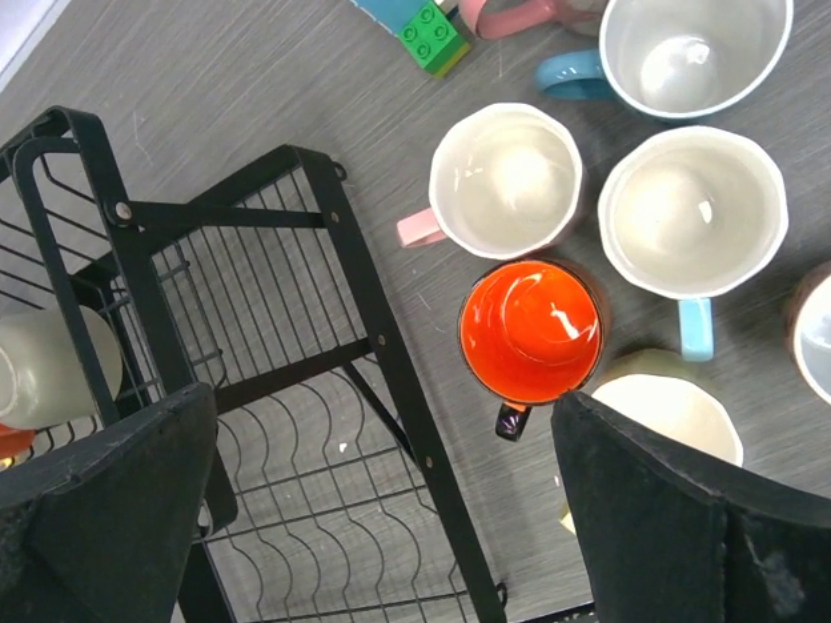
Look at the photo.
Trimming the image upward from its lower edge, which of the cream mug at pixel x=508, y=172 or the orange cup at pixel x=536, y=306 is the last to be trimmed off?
the cream mug
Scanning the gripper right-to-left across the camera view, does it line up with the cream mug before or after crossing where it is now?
before
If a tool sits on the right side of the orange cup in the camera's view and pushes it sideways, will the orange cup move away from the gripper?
no
